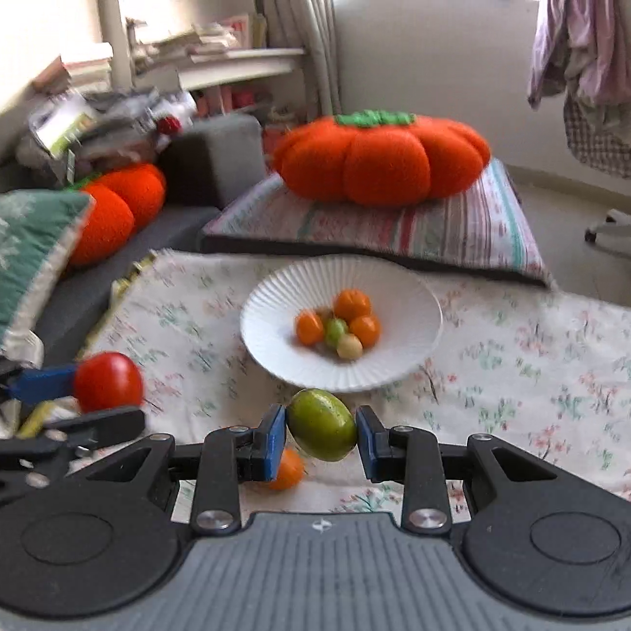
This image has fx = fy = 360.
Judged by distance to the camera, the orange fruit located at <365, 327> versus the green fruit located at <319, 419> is farther.
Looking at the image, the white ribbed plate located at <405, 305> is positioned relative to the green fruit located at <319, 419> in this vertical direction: up.
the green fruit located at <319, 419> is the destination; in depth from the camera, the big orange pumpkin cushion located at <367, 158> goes closer
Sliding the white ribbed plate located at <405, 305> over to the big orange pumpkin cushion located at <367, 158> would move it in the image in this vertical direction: up.
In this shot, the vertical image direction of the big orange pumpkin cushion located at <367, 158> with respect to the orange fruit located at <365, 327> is up.
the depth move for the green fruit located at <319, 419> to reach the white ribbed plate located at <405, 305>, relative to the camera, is farther
